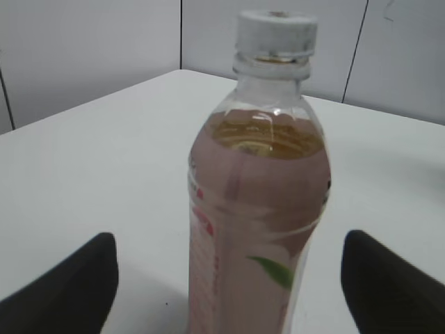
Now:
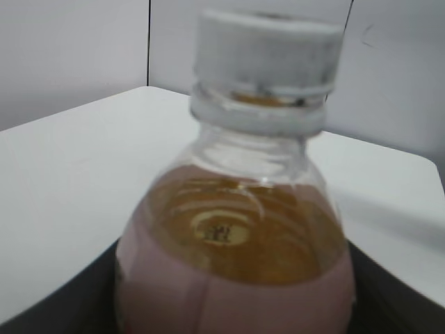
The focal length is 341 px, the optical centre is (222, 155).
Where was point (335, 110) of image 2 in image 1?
[358, 84]
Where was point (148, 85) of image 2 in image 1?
[181, 68]
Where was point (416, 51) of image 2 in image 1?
[435, 24]
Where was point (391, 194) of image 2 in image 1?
[407, 158]
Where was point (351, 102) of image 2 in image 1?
[373, 76]
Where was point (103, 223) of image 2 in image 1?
[156, 179]
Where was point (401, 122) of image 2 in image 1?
[422, 93]
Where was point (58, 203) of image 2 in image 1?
[119, 165]
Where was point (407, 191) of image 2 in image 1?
[423, 155]
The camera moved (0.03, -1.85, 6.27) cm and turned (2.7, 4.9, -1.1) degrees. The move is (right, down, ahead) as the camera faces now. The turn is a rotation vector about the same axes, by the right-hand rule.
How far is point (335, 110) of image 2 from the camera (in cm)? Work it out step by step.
In image 1: (358, 84)
Lens distortion: small
Without the rotation = (358, 84) rotated by (-2.7, -4.9, 1.1) degrees = (325, 105)
Parallax in x = 325 − 335 = -10 px
Pixels from centre = 325 − 222 = 103 px
Depth = (focal length × move right − pixels from centre × move ahead) ÷ parallax = (341 × 0.03 − 103 × 6.27) ÷ (-10) = (10.23 − 645.81) ÷ (-10) = -635.58 ÷ (-10) = 63.6 cm
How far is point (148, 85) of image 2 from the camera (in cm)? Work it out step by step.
In image 1: (181, 68)
Lens distortion: small
Without the rotation = (181, 68) rotated by (-2.7, -4.9, 1.1) degrees = (153, 83)
Parallax in x = 153 − 148 = 5 px, too small to triangulate
Depth ≈ 75.9 cm
